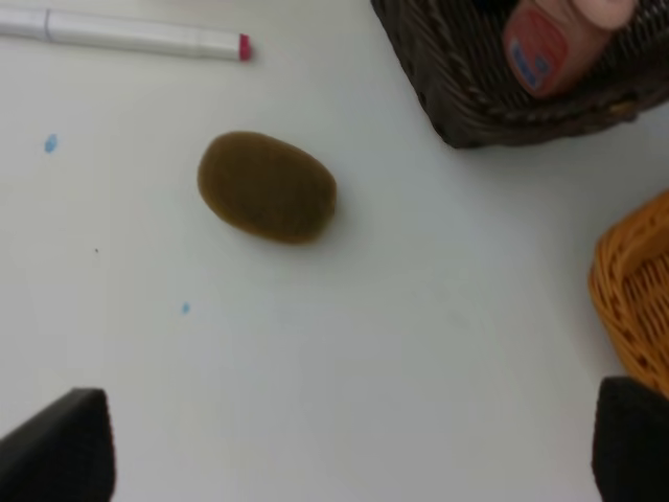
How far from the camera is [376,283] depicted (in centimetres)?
37.8

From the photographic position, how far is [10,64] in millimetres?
370

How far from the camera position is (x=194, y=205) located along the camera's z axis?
1.220 ft

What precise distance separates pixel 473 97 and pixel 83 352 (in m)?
0.245

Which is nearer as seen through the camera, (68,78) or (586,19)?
(586,19)

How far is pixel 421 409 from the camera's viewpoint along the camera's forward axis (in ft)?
1.215

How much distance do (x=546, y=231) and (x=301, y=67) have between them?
181mm

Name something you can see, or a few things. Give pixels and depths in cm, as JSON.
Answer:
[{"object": "kiwi", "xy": [269, 188], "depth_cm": 34.3}]

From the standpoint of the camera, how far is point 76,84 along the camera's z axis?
37.3cm

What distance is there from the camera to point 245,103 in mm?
384

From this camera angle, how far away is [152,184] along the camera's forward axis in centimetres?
37.0

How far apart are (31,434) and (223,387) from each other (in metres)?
0.266

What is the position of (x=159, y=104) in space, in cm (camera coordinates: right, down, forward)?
(-10.5, -8.7, 37.8)

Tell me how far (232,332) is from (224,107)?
0.439ft

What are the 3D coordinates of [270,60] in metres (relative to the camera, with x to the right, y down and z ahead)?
(-0.041, -0.117, 0.389)

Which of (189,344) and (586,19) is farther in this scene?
(189,344)

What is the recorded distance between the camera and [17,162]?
1.189ft
